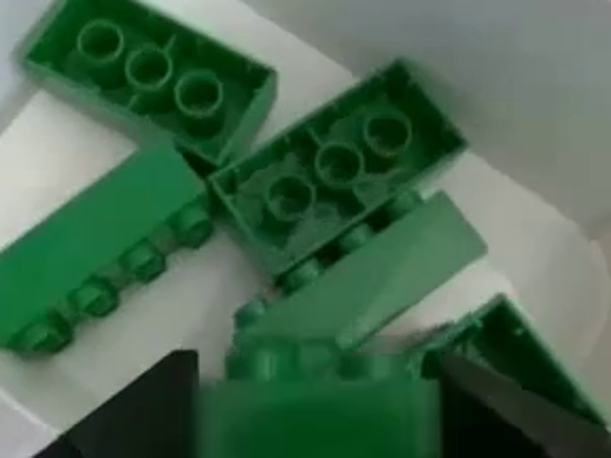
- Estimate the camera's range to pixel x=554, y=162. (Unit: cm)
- ~19 centimetres
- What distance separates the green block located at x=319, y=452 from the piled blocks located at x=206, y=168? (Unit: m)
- ~0.11 metres
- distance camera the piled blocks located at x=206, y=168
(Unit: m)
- ~0.18 metres
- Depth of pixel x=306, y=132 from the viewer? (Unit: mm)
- ~185 millimetres
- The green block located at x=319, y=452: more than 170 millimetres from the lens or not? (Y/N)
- N
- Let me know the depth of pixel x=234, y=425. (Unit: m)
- ~0.09 metres
